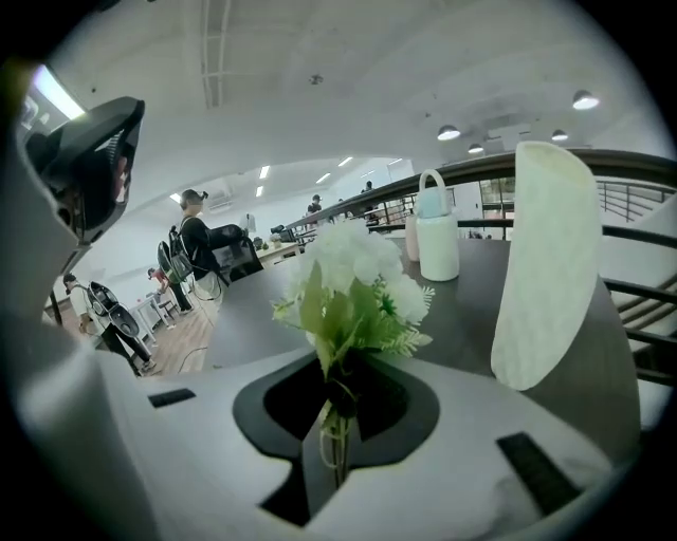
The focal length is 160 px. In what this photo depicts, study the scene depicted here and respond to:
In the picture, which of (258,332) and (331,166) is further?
(331,166)

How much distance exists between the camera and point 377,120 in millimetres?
3087

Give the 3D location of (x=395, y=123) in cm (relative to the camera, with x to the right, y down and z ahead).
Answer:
(148.7, -389.6, 332.7)

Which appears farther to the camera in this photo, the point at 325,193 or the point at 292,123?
the point at 325,193

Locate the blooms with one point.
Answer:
[354, 278]

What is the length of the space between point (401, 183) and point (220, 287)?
4.903 ft

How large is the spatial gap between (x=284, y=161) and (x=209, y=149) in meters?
1.32

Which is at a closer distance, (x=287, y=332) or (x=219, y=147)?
(x=287, y=332)

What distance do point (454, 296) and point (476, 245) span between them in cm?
30.7

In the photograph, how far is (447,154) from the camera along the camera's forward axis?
4.79 m

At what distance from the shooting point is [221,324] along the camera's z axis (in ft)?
1.31

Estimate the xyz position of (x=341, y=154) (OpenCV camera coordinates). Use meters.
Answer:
(0.026, -2.448, 3.068)

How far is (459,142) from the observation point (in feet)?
14.16

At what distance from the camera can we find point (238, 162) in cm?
218.4

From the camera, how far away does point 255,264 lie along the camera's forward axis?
141.1 cm

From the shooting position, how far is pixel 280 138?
237.1 cm

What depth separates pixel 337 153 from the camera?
3.03 m

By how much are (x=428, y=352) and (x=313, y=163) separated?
7.46m
